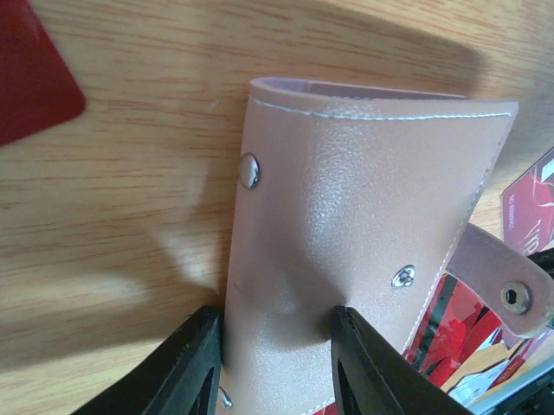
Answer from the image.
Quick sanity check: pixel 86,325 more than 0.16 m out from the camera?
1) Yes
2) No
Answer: 2
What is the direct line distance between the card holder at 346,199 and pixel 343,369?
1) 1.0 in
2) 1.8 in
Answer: 2
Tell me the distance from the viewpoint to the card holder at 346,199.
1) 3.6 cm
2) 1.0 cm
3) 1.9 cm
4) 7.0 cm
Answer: 4
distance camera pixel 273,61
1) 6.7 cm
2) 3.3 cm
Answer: 1
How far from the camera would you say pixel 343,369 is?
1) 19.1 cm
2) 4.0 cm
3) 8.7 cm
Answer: 3
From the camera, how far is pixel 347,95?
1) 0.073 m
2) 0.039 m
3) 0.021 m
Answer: 1
